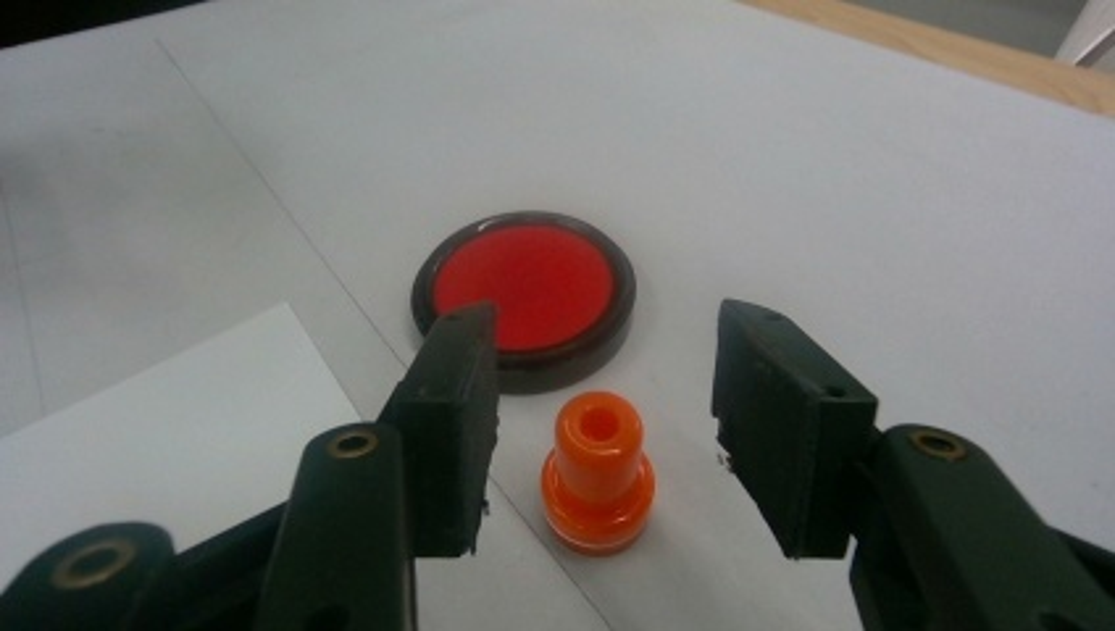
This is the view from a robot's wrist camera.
Find the true width of the orange nozzle. Answer in millimeters. A rough figure will do. Write numbers in words.
twenty-five millimetres
How far is the orange nozzle from me, looking through this camera in millimeters? A rough figure will do. Write numbers in words.
one hundred fourteen millimetres
